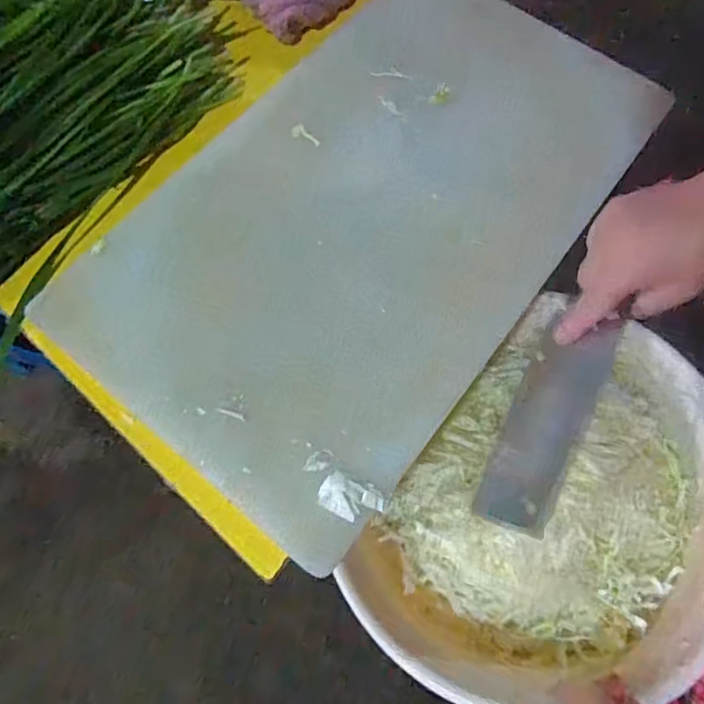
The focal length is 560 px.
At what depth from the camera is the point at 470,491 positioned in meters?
0.545

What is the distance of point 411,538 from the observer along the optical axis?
573mm

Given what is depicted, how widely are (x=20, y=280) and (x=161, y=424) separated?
201 millimetres

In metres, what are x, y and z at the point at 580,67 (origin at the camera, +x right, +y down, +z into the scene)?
(0.247, -0.308, 0.562)

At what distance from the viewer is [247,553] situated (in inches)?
17.89

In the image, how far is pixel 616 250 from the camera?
1.315ft

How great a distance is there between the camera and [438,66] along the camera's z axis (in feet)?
1.844

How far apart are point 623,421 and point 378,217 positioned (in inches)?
11.81

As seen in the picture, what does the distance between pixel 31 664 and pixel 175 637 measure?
1.075 feet

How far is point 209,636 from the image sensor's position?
1184mm

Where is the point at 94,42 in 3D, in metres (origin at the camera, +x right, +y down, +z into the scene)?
(-0.244, -0.296, 0.512)

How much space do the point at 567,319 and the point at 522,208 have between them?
16.0 cm

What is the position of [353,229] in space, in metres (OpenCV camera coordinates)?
(0.003, -0.120, 0.526)

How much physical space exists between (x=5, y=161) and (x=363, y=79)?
1.156ft

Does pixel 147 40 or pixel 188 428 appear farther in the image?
pixel 147 40

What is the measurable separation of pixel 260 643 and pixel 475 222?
3.316 ft

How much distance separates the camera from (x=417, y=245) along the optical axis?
0.521 metres

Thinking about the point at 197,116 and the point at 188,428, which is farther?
the point at 197,116

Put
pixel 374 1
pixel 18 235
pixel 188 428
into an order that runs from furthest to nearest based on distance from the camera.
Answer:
pixel 374 1, pixel 18 235, pixel 188 428

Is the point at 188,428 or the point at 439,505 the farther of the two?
the point at 439,505

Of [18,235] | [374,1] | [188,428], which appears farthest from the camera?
[374,1]

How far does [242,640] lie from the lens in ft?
3.893

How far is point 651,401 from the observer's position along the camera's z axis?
561 mm
